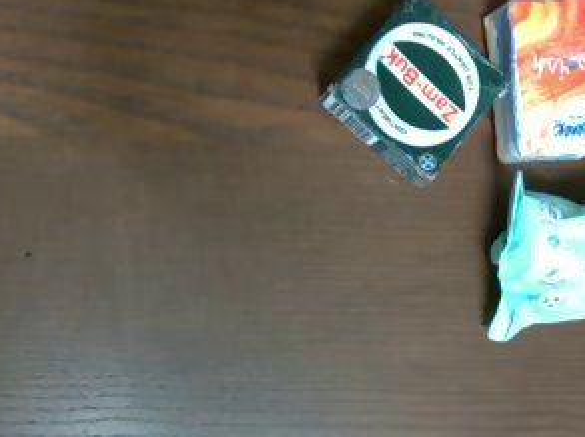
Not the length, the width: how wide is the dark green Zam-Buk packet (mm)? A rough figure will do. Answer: ~62 millimetres
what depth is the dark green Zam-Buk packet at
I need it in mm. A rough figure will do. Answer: ~297 millimetres
